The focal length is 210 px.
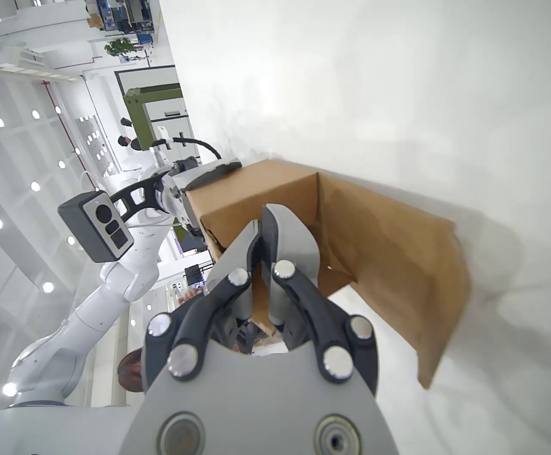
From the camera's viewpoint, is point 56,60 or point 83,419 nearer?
point 83,419

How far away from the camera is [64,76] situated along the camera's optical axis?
465.9cm

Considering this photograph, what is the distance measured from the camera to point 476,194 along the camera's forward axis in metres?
0.063

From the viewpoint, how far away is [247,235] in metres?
0.110

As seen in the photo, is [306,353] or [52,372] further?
[52,372]

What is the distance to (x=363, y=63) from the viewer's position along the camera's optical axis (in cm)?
8.4

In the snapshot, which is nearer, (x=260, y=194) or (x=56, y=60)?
(x=260, y=194)

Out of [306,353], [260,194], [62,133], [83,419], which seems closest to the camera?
[306,353]

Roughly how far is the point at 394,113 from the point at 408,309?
93 millimetres

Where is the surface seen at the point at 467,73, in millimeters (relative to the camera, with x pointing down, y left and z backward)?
(-44, -62, -54)

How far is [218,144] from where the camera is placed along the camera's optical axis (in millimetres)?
362

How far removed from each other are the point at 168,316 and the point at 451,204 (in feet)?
0.370

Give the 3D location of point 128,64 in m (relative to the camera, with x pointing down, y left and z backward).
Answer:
(-3.917, 3.517, -4.917)

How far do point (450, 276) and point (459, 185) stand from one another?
3.6 centimetres

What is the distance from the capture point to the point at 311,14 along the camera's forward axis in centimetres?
9.8

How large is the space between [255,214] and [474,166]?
0.106 meters

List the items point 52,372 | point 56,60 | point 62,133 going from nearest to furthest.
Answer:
1. point 52,372
2. point 56,60
3. point 62,133

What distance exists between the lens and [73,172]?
18.578 ft

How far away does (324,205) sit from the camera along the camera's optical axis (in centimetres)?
14.0

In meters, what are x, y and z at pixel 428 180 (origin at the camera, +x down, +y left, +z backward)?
(-0.015, -0.065, -0.077)

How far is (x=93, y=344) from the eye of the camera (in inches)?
17.82

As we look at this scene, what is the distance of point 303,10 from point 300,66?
2.6 centimetres

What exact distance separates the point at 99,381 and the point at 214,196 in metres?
5.811
